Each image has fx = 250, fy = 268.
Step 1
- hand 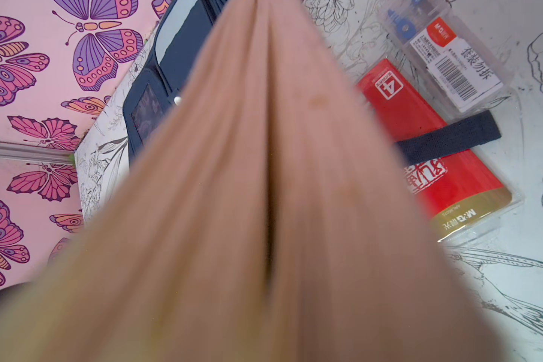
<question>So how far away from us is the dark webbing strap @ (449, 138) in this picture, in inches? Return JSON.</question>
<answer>{"value_in": 8.6}</answer>
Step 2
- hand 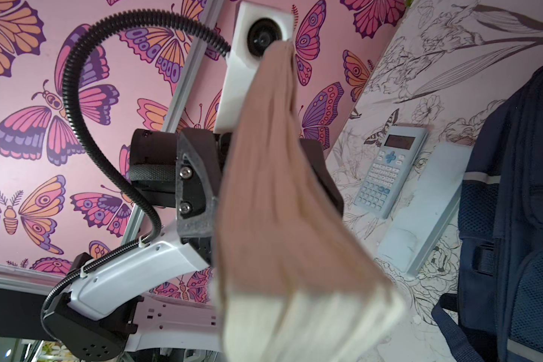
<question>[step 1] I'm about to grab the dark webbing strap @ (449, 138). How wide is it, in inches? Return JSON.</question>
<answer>{"value_in": 0.9}</answer>
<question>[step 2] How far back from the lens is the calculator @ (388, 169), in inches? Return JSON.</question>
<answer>{"value_in": 18.6}</answer>
